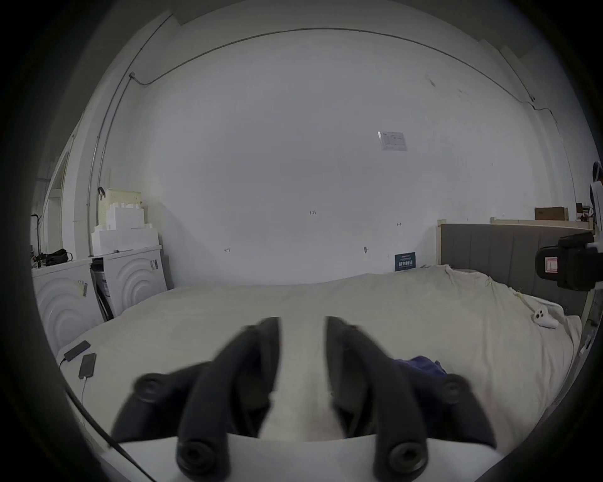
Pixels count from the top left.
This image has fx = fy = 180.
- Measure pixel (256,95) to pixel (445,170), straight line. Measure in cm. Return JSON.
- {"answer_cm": 167.5}
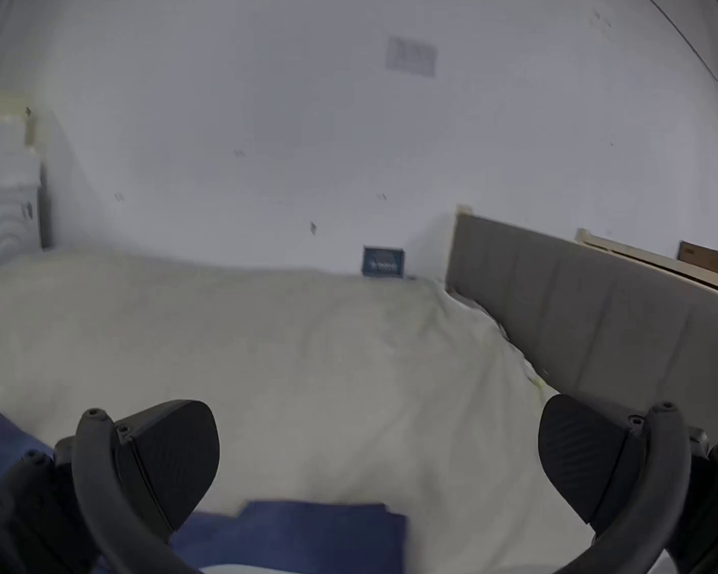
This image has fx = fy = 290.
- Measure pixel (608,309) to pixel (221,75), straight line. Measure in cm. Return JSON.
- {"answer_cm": 147.6}
